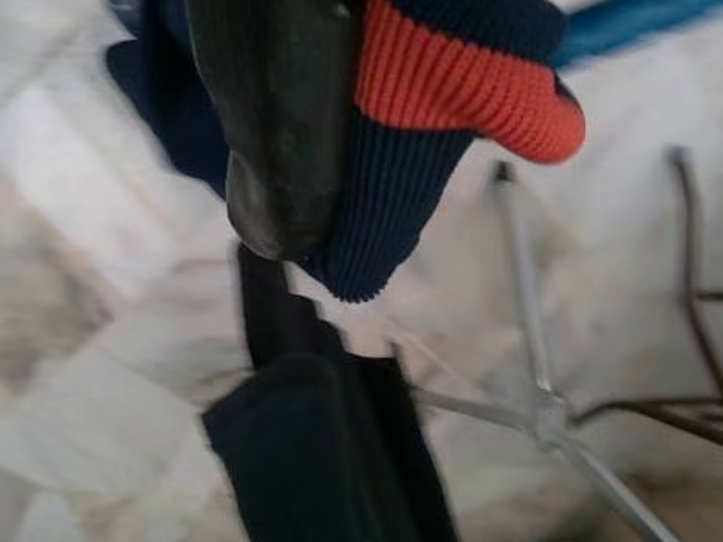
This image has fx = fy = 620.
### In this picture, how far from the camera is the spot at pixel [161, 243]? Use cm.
The spot at pixel [161, 243] appears at a camera distance of 85.6 centimeters.

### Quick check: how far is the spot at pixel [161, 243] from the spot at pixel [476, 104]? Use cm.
The actual distance between the spot at pixel [161, 243] and the spot at pixel [476, 104] is close to 84.3 centimeters.

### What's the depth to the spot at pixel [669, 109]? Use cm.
In camera coordinates, the spot at pixel [669, 109] has a depth of 96.0 centimeters.

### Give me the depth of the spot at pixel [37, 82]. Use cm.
Seen from the camera, the spot at pixel [37, 82] lies at a depth of 70.9 centimeters.

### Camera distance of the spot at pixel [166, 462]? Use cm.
The distance from the camera to the spot at pixel [166, 462] is 107.6 centimeters.

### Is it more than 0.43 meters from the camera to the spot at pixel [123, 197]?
yes

